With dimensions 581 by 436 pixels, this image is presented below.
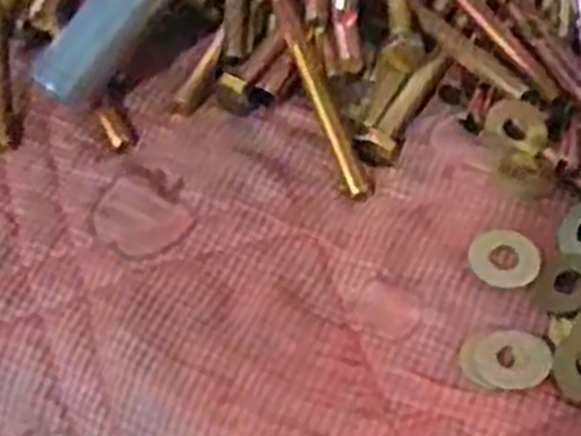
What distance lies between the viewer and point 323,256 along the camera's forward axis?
327 mm

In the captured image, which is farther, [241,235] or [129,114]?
[129,114]

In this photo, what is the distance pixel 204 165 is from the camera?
1.174 feet

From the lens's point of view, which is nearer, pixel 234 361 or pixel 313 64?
pixel 234 361

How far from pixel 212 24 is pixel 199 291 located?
137mm

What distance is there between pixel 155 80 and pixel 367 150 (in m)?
0.095

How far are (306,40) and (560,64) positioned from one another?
0.102 m

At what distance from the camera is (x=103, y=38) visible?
1.186ft

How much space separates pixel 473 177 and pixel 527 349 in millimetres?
81

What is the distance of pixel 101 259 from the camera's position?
33.4 centimetres

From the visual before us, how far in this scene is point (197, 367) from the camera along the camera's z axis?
0.982 feet

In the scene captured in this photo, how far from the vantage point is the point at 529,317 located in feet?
0.982

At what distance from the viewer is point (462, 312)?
0.304m

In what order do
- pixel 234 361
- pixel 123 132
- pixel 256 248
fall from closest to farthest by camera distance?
pixel 234 361, pixel 256 248, pixel 123 132

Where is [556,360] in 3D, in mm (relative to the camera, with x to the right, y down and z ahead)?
(85, 45, 285)

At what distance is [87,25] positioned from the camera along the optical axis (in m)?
0.359

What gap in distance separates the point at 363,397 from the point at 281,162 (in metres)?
0.108

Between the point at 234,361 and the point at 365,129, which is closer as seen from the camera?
the point at 234,361

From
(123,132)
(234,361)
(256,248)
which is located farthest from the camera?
(123,132)

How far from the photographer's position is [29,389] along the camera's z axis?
32.3cm

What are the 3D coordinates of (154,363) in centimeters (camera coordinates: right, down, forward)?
(-4.4, 4.8, 30.6)

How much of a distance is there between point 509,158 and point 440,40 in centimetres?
5.9

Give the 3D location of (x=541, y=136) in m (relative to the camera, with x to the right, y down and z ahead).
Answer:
(0.096, -0.032, 0.348)
